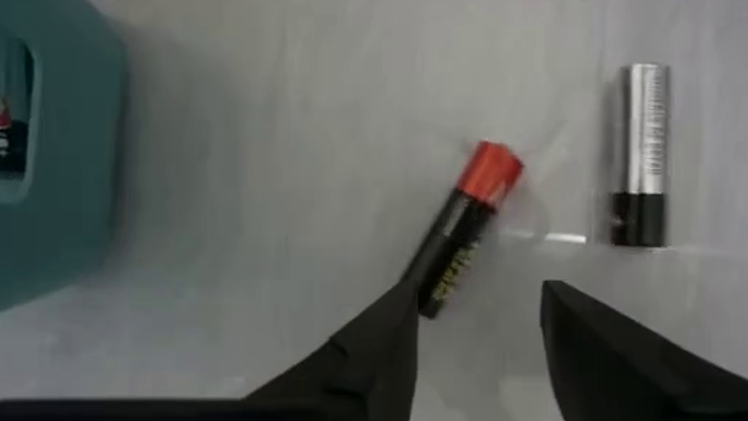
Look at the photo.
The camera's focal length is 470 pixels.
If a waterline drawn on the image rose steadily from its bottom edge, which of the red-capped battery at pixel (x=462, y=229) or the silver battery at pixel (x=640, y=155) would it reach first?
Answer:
the red-capped battery
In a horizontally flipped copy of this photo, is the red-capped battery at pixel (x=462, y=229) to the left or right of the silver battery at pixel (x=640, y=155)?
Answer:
right
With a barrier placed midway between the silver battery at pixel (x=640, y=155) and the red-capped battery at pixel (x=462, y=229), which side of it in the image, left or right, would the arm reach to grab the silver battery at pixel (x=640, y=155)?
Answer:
right
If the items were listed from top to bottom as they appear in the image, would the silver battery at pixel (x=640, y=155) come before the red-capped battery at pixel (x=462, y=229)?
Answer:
yes
